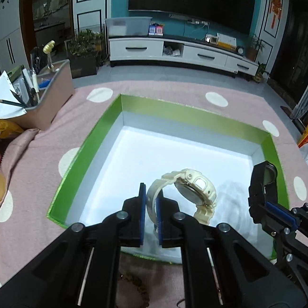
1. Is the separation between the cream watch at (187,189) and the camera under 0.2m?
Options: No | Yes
Yes
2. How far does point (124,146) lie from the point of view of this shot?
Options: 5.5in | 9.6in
9.6in
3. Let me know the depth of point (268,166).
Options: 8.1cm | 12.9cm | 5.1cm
12.9cm
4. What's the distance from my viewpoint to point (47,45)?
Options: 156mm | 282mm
156mm
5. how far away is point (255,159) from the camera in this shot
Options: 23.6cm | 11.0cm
23.6cm
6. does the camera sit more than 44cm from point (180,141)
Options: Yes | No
No
